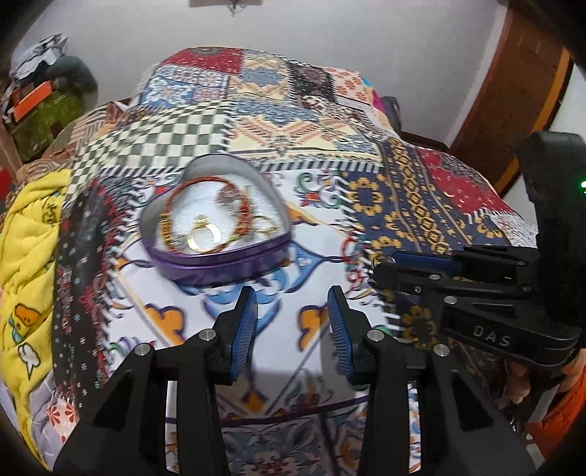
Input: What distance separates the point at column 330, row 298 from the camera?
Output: 0.11 m
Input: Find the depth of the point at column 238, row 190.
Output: 0.15 m
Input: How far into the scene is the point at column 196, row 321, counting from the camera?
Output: 0.11 m
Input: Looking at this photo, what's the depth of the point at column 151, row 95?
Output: 0.35 m
